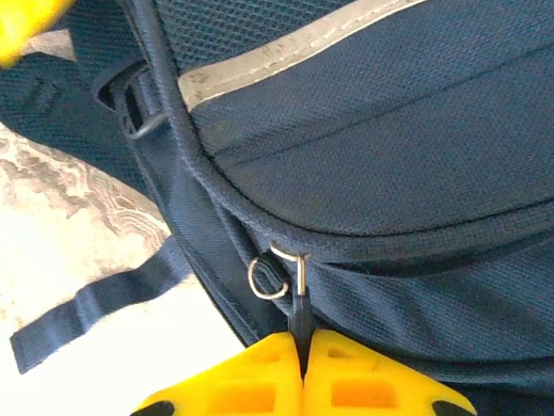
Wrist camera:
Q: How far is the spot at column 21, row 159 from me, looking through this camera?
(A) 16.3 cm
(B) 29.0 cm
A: (B)
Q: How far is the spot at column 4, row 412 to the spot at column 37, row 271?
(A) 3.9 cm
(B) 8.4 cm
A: (B)
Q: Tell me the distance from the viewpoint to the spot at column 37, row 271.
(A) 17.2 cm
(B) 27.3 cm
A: (B)
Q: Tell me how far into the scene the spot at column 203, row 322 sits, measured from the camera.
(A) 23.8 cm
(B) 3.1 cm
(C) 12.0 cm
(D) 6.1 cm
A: (A)
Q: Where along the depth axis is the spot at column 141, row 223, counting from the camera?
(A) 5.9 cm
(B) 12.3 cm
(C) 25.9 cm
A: (C)
